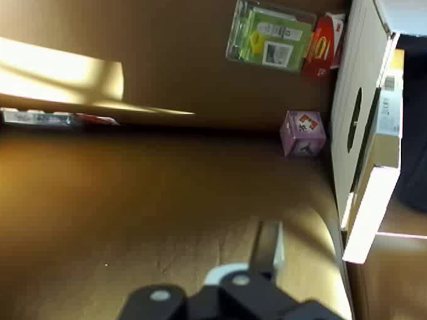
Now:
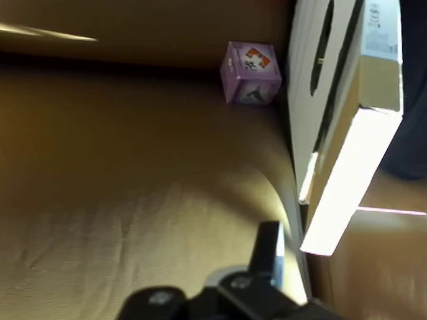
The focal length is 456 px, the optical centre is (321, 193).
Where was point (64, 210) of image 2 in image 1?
[178, 234]
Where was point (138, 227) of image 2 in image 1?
[227, 246]
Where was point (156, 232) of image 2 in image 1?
[239, 250]
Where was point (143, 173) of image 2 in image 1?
[229, 208]
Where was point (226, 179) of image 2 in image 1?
[287, 212]
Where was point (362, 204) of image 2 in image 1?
[385, 230]
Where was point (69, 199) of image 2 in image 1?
[181, 227]
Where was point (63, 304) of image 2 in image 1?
hidden
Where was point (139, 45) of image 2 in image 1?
[223, 116]
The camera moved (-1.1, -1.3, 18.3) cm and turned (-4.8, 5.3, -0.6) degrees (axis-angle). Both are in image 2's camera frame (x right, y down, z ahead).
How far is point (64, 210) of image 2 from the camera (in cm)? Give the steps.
Match in image 1: (178, 234)
Lens distortion: small
Without the rotation = (178, 234) rotated by (4.8, -5.3, 0.6) degrees = (131, 195)
Shift in x = 131 - 64 = 67 px
Pixels from centre = 131 - 321 = -190 px
Depth = (focal length * move right - pixels from centre * move ahead) / shift = (456 * (-1.1) - (-190) * 18.3) / 67 = (-501.6 - (-3477)) / 67 = 2975.4 / 67 = 44.4 cm
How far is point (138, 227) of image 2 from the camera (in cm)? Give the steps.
Match in image 1: (227, 246)
Lens distortion: small
Without the rotation = (227, 246) rotated by (4.8, -5.3, 0.6) degrees = (182, 207)
Shift in x = 182 - 138 = 44 px
Pixels from centre = 182 - 321 = -139 px
Depth = (focal length * move right - pixels from centre * move ahead) / shift = (456 * (-1.1) - (-139) * 18.3) / 44 = (-501.6 - (-2543.7)) / 44 = 2042.1 / 44 = 46.4 cm
